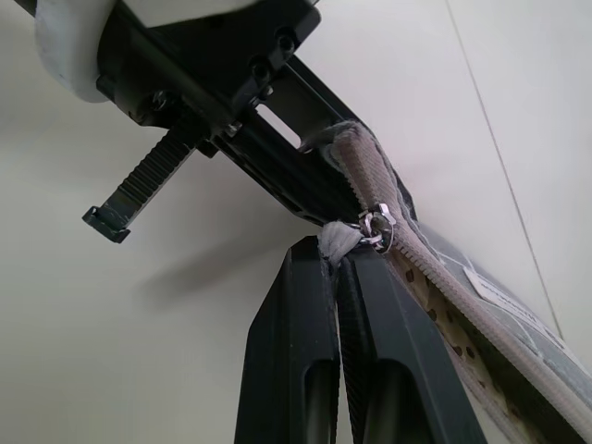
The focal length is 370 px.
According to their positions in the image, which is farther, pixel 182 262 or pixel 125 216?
pixel 182 262

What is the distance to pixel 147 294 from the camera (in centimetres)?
14.2

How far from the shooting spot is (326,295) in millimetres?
68

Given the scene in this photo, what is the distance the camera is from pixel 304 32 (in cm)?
9.3

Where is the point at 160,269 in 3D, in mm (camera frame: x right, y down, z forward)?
(-52, 19, 145)

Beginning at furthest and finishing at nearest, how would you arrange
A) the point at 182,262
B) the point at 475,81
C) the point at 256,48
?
1. the point at 475,81
2. the point at 182,262
3. the point at 256,48

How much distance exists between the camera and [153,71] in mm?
86

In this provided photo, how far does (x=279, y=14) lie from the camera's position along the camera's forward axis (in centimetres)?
8.6

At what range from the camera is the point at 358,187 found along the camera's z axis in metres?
0.097

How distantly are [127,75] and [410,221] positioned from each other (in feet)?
0.259

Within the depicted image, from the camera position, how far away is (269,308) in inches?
2.77

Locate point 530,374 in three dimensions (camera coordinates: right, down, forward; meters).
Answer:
(0.056, 0.036, 0.085)

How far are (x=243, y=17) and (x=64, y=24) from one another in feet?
0.125

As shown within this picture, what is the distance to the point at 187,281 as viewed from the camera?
14.8 centimetres

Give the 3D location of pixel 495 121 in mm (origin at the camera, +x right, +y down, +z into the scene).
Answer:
(158, -78, 280)

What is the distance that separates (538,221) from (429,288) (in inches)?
8.88

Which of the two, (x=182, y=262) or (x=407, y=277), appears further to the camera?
(x=182, y=262)

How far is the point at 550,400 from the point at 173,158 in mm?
116

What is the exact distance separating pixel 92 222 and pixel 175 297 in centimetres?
5.5

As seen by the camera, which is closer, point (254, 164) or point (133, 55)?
point (133, 55)

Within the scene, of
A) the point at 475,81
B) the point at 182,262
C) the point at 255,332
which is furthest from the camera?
the point at 475,81

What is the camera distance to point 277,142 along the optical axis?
0.348 feet

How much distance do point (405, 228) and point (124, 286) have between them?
0.353 feet
